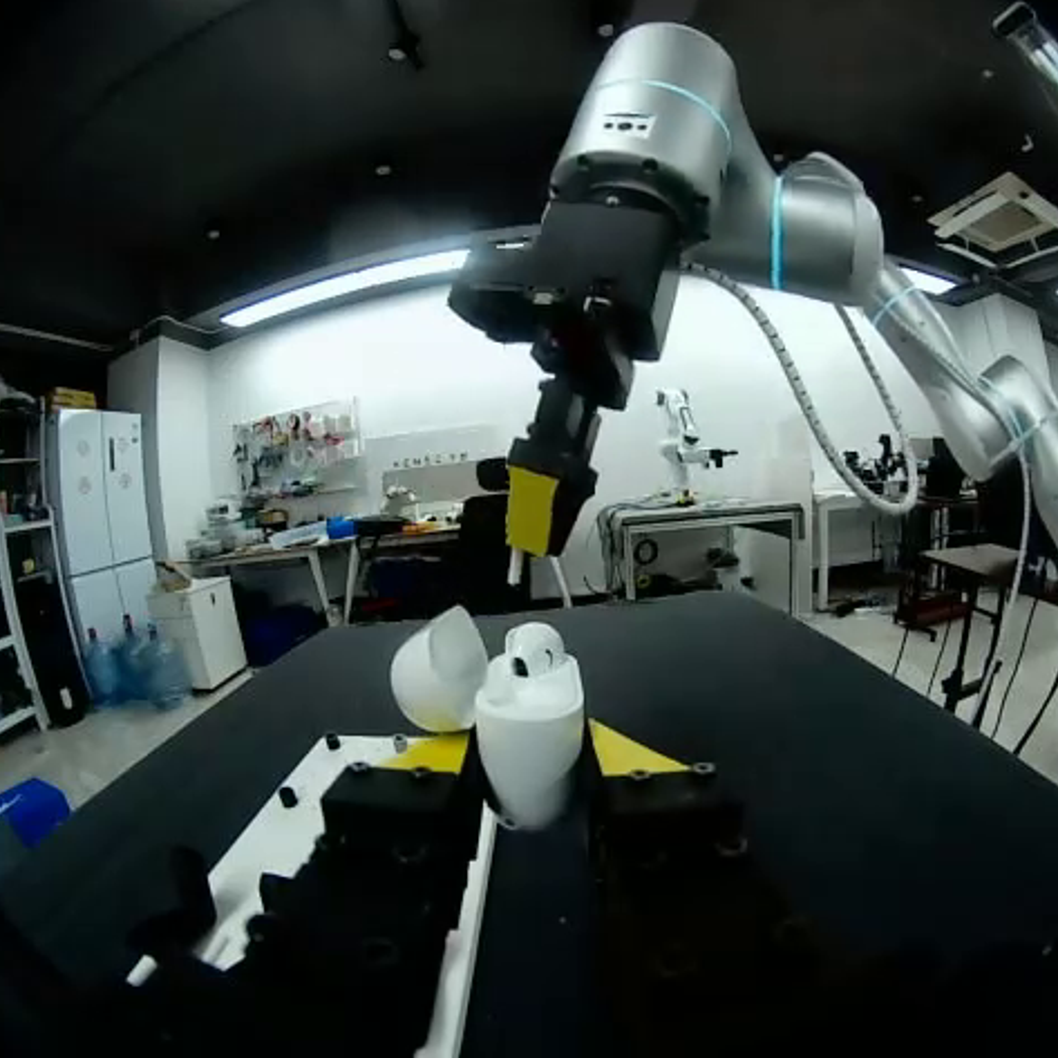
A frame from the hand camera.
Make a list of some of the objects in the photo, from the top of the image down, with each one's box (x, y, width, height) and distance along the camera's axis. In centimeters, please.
pegboard with tools: [233, 398, 129, 103]; 311.3 cm
black chair: [456, 459, 74, 156]; 209.5 cm
white workbench: [606, 499, 199, 116]; 228.0 cm
white workbench: [188, 526, 271, 98]; 258.3 cm
white cabinet: [148, 577, 98, 112]; 214.6 cm
blue water jug: [145, 624, 45, 85]; 196.5 cm

